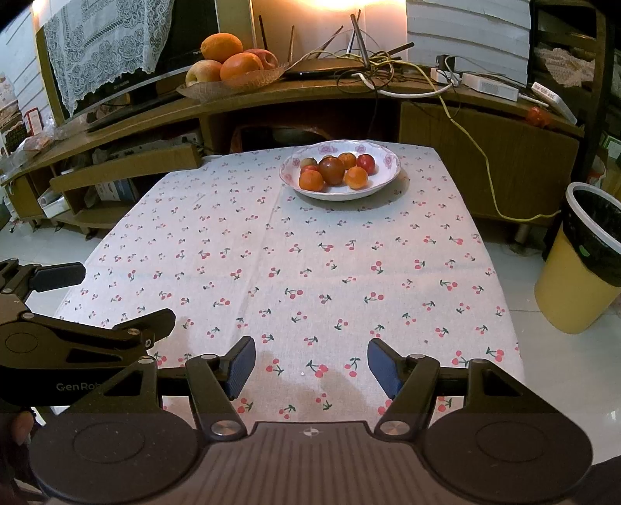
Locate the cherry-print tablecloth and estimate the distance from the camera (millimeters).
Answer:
[310,264], 320 millimeters

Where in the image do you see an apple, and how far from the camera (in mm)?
(204, 72), 436 mm

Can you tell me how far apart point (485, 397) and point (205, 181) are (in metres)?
0.547

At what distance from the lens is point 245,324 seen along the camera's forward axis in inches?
10.70

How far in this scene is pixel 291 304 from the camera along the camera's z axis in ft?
0.929

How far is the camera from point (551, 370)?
1.421 ft

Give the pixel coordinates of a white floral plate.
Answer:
(388, 175)

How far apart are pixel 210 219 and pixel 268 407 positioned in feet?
0.977

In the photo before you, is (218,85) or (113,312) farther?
(218,85)

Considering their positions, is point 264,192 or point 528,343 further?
point 528,343

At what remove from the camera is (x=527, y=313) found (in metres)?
0.538

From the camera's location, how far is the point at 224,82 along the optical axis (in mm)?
428

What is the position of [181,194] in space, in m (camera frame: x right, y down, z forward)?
(-0.241, -0.146, 0.477)

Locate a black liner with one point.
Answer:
(585,260)

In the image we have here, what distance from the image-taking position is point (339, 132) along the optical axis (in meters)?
0.568

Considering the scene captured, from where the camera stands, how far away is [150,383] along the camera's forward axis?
68mm

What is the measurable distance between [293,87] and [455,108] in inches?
12.44

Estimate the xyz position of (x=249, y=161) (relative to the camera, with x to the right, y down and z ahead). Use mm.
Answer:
(-126, -224, 536)

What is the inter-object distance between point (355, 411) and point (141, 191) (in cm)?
89.3

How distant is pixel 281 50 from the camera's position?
643 mm

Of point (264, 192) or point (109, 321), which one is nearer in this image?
point (109, 321)
